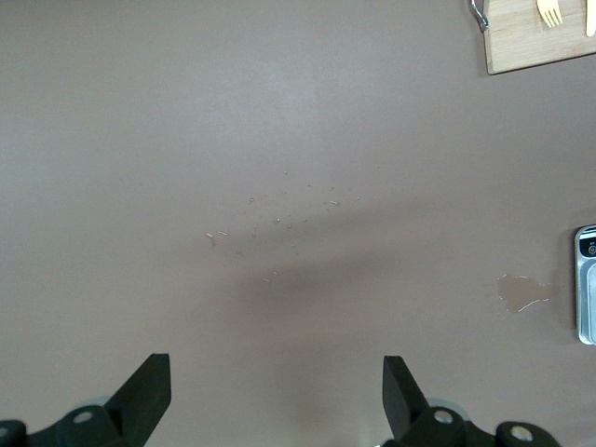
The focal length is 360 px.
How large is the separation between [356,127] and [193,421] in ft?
1.891

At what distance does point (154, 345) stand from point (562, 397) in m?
0.718

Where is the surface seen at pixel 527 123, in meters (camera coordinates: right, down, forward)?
(0.341, -0.157, 0.538)

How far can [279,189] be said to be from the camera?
1.826ft

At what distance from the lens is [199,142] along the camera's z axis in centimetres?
54.2

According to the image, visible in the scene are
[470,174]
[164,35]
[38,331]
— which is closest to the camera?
[164,35]

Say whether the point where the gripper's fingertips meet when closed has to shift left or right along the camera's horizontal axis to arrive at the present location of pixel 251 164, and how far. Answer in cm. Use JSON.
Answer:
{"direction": "left", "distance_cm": 6.4}

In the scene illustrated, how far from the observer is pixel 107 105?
530 millimetres

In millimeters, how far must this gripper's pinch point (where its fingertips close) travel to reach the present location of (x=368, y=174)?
430

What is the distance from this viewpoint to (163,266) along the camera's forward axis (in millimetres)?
581

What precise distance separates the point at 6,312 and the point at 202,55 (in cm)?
52.9

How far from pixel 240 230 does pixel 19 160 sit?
0.352 m

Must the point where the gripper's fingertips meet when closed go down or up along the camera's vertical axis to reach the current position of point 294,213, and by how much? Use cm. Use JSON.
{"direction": "up", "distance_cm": 8.4}

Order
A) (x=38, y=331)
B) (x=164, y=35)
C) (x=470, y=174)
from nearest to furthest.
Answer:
1. (x=164, y=35)
2. (x=470, y=174)
3. (x=38, y=331)

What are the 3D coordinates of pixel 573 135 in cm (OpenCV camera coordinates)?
(41.3, -14.0, 54.2)

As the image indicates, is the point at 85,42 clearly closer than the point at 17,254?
Yes

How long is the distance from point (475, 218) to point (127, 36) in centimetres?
58.7

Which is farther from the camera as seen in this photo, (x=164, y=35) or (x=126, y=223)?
(x=126, y=223)

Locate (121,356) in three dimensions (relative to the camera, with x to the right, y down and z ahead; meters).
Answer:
(-0.307, 0.220, 0.613)

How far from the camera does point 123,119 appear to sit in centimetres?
53.4

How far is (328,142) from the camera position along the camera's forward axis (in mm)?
542

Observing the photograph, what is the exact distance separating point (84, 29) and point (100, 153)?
0.566 feet

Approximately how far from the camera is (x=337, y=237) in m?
0.573

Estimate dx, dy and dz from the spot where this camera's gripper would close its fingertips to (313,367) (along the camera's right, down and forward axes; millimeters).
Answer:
(32, 178, 455)

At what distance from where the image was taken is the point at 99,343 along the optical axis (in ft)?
1.995

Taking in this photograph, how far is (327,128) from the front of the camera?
53.9 cm

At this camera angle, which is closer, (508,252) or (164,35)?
(164,35)
